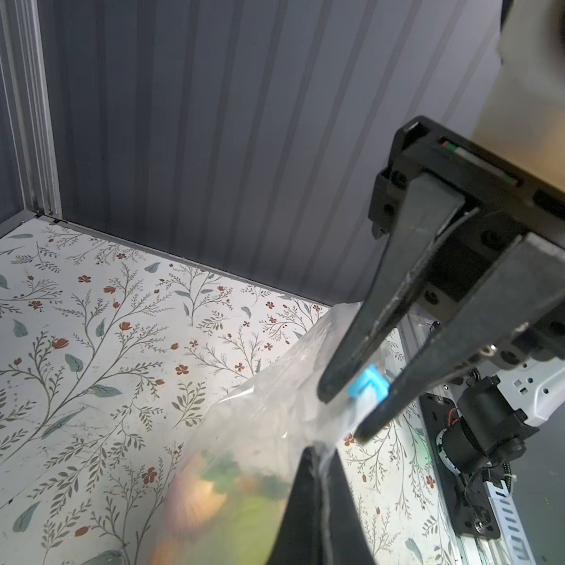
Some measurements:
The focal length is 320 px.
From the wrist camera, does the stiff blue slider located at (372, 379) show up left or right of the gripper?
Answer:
Right
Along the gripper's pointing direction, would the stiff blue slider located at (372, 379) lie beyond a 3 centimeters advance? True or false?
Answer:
False
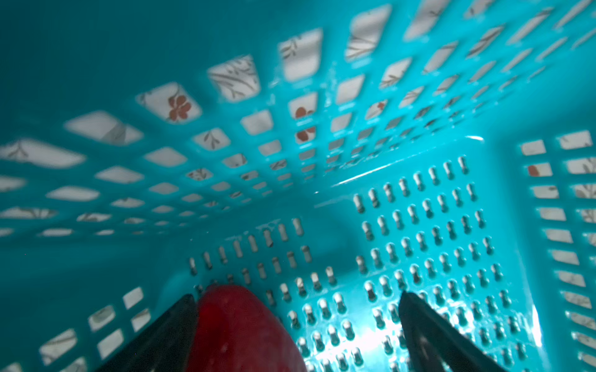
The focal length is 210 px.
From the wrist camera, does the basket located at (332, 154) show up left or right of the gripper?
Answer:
Right
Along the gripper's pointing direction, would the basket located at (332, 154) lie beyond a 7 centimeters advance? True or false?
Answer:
False
